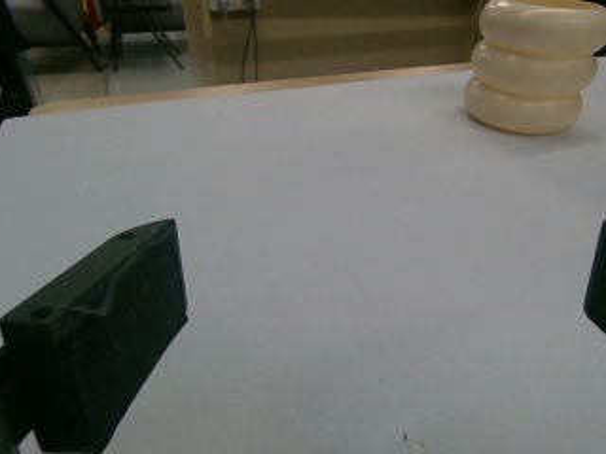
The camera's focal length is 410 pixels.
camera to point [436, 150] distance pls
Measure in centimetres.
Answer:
The camera is 32.2 centimetres from point [436, 150].
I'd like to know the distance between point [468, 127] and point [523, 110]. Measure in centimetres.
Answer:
Around 4.8 centimetres, point to point.
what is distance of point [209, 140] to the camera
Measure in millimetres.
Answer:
About 333 millimetres.
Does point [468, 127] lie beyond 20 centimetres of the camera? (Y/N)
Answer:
Y.
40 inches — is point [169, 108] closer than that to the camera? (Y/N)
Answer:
Y.
